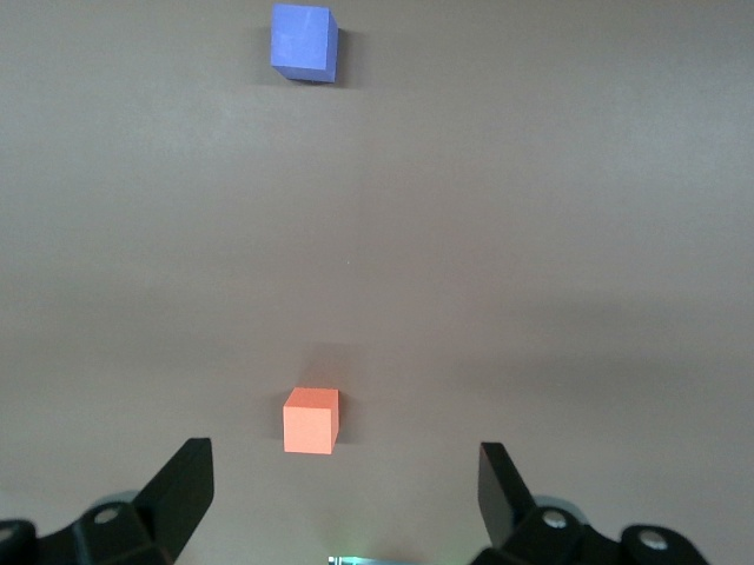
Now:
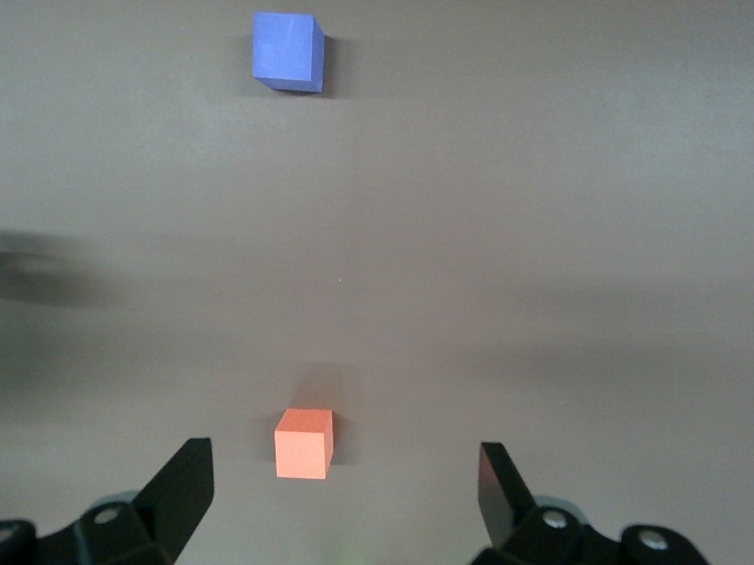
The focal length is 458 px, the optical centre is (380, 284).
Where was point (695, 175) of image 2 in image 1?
[689, 167]
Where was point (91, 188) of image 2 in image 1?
[112, 171]
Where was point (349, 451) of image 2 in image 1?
[354, 429]
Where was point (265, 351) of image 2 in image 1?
[275, 330]
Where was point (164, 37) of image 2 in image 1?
[185, 27]
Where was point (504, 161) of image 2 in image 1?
[507, 151]
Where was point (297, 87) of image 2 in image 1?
[311, 77]
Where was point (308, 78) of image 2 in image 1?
[322, 67]
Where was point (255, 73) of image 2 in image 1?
[272, 62]
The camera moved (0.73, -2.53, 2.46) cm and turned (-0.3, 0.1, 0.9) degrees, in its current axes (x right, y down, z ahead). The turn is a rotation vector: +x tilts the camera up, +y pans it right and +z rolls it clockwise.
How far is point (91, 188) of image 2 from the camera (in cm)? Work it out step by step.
In image 1: (112, 171)
Lens distortion: small
Corrected for the turn = (112, 171) rotated by (0.3, -0.1, -0.9) degrees = (109, 173)
Disparity in x = 109 - 91 = 18 px
Pixels from centre = 109 - 380 = -271 px
Depth = (focal length · move right - pixels from centre · move ahead) / disparity = (458 · 0.73 - (-271) · 2.46) / 18 = (334.34 - (-666.66)) / 18 = 1001 / 18 = 55.6 cm
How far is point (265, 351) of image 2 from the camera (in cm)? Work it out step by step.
In image 1: (275, 330)
Lens distortion: small
Corrected for the turn = (275, 330) rotated by (0.3, -0.1, -0.9) degrees = (275, 329)
Disparity in y = 329 - 351 = -22 px
Pixels from centre = 329 - 284 = 45 px
Depth = (focal length · move down - pixels from centre · move ahead) / disparity = (458 · (-2.53) - 45 · 2.46) / (-22) = (-1158.74 - 110.7) / (-22) = -1269.44 / (-22) = 57.7 cm
